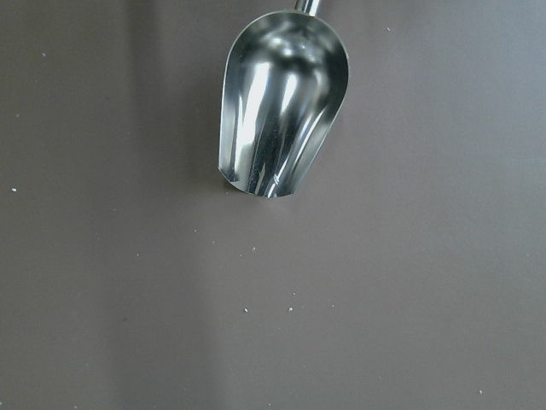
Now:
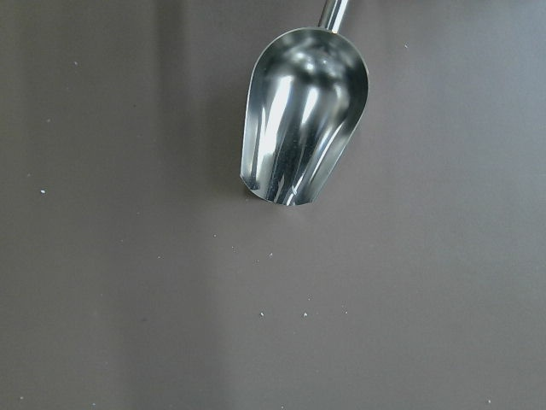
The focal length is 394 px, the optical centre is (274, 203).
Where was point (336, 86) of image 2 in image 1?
[316, 72]
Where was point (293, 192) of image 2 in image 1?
[275, 183]
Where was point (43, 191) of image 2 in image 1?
[14, 189]
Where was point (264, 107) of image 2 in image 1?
[241, 95]
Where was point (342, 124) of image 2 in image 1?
[323, 111]
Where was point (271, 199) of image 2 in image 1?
[252, 191]
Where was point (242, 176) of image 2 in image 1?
[221, 168]
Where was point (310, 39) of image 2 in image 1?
[287, 23]
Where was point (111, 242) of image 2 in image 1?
[87, 240]
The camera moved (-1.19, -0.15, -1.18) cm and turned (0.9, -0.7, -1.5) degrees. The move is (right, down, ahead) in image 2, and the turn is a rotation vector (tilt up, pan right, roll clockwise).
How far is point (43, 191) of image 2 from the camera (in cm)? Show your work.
In image 1: (14, 189)
Lens distortion: small
Without the rotation = (14, 189) rotated by (-0.9, 0.7, 1.5) degrees = (21, 189)
Disparity in x = 21 − 43 = -22 px
Pixels from centre = 21 − 274 = -253 px
Depth = (focal length × move right − pixels from centre × move ahead) / disparity = (394 × (-1.19) − (-253) × (-1.18)) / (-22) = (-468.86 − 298.54) / (-22) = -767.4 / (-22) = 34.9 cm
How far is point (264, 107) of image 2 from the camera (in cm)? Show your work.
In image 1: (241, 95)
Lens distortion: small
Without the rotation = (241, 95) rotated by (-0.9, 0.7, 1.5) degrees = (249, 101)
Disparity in x = 249 − 264 = -15 px
Pixels from centre = 249 − 274 = -25 px
Depth = (focal length × move right − pixels from centre × move ahead) / disparity = (394 × (-1.19) − (-25) × (-1.18)) / (-15) = (-468.86 − 29.5) / (-15) = -498.36 / (-15) = 33.2 cm
